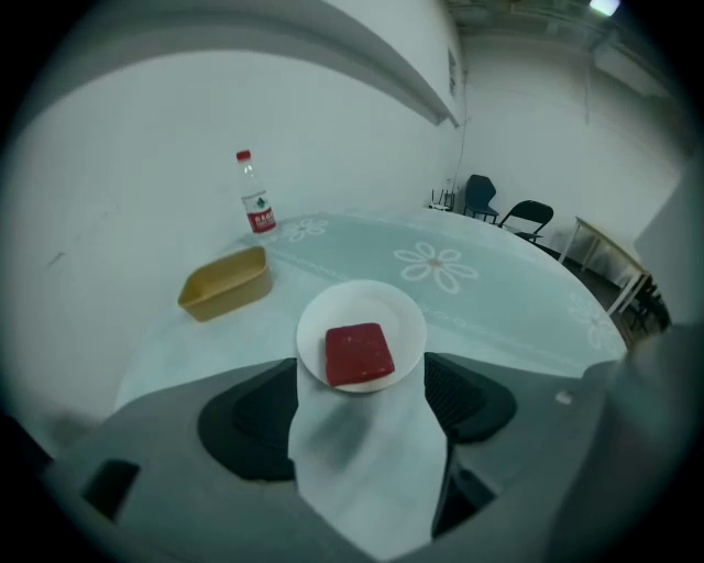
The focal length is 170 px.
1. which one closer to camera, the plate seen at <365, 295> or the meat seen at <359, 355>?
The meat
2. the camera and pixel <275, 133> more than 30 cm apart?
Yes
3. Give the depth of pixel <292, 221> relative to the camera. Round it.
Around 51 cm
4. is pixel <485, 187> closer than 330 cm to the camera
Yes
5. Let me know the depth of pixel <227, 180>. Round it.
Around 35 cm
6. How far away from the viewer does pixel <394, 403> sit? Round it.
Around 13 cm
